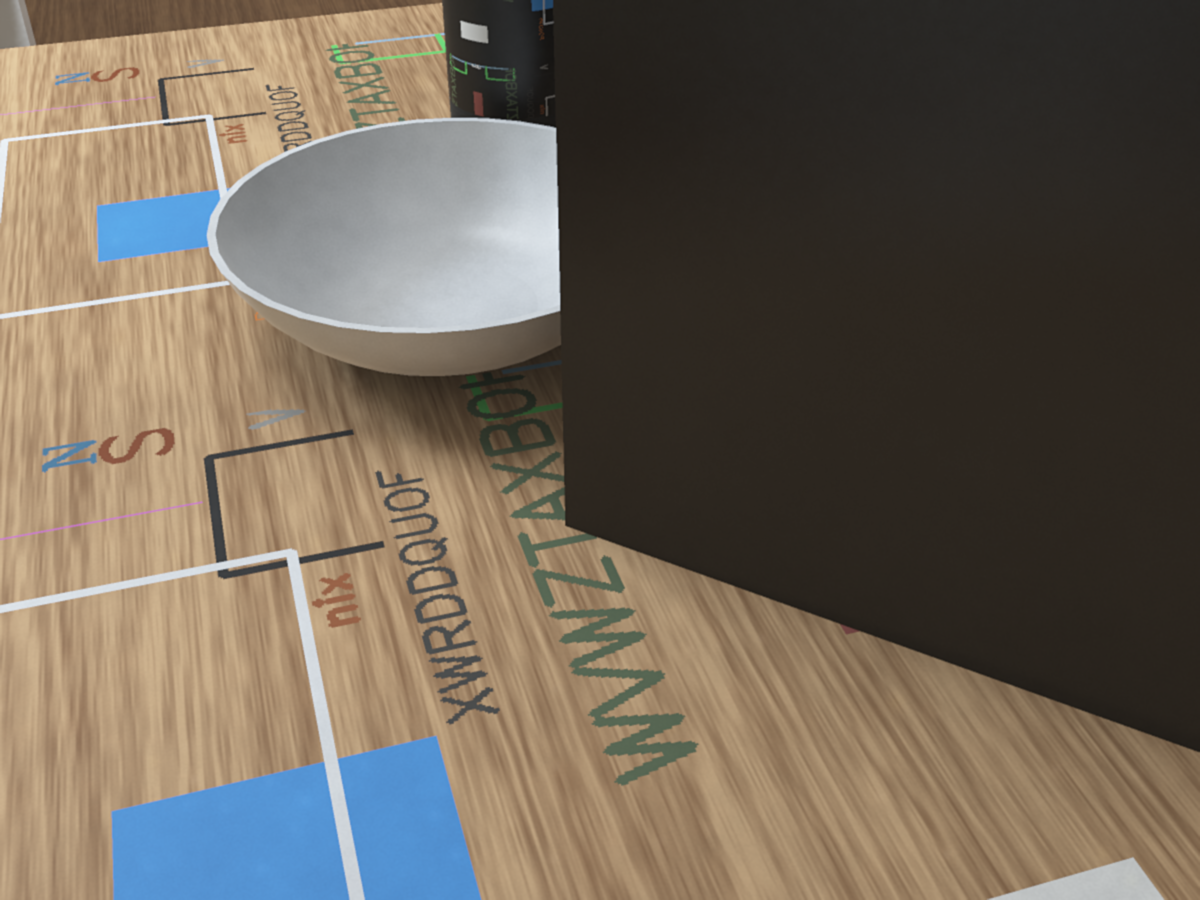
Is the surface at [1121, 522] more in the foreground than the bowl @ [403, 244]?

Yes

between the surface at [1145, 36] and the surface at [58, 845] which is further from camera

Probably the surface at [58, 845].

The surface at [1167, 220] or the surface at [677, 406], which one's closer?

That's the surface at [1167, 220].

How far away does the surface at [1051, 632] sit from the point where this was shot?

It's roughly 35.3 cm from the lens.

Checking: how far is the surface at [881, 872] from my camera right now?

Close to 32.2 cm.

